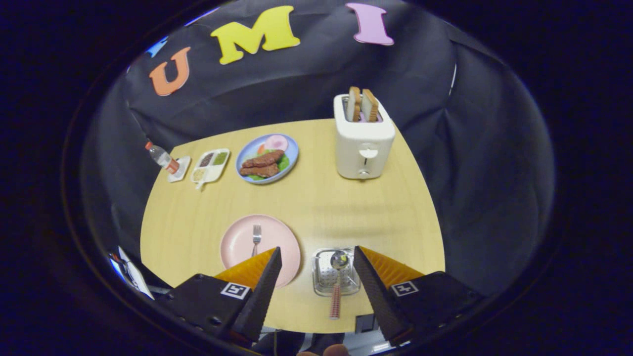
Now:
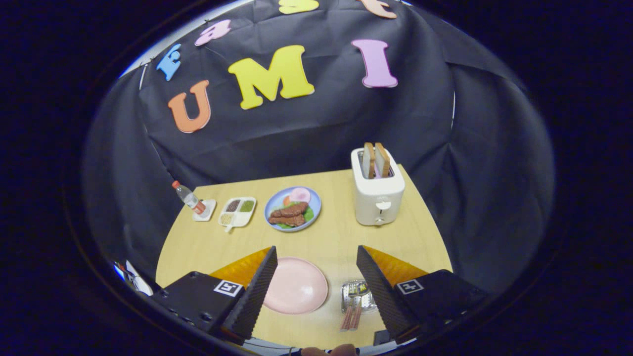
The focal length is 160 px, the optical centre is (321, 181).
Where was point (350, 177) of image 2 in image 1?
[332, 125]
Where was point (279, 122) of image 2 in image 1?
[259, 72]
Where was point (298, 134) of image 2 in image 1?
[279, 83]
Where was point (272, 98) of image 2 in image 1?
[253, 51]
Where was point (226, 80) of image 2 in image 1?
[207, 43]
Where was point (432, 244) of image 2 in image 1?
[422, 209]
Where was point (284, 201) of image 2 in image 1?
[259, 150]
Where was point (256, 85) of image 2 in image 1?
[238, 42]
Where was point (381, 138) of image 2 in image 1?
[370, 91]
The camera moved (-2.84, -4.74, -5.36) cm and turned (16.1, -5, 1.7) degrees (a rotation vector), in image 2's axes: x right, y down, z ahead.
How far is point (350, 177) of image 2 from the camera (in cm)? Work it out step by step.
Same point in image 1: (332, 125)
Lens distortion: too large to triangulate
Estimated depth ≈ 66.1 cm
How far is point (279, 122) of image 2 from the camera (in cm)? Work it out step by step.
Same point in image 1: (259, 72)
Lens distortion: too large to triangulate
Estimated depth ≈ 63.7 cm
